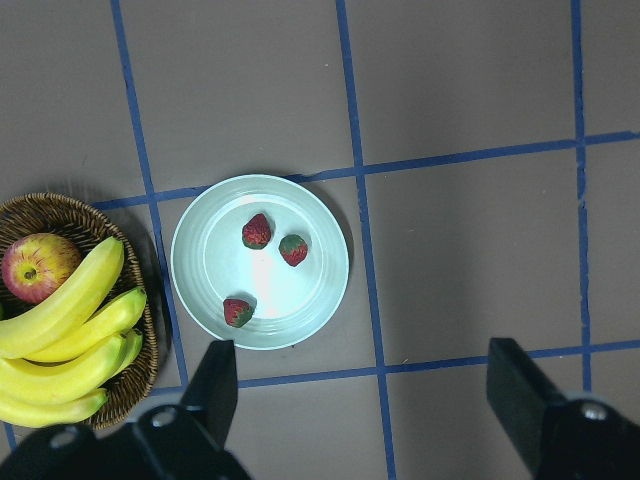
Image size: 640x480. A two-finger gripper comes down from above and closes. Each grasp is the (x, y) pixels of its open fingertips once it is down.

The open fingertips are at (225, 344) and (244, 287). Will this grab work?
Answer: Yes

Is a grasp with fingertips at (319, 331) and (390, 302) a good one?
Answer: No

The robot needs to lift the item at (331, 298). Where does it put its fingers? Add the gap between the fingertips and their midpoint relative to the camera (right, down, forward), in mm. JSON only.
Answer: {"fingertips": [[278, 259], [347, 222]], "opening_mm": 89, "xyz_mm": [-18, 3, 529]}

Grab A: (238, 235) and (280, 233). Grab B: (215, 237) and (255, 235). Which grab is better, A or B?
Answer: A

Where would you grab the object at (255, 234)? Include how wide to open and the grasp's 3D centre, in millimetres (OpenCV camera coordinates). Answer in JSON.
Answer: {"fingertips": [[237, 229], [281, 229]], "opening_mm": 50, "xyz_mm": [-77, -10, 527]}

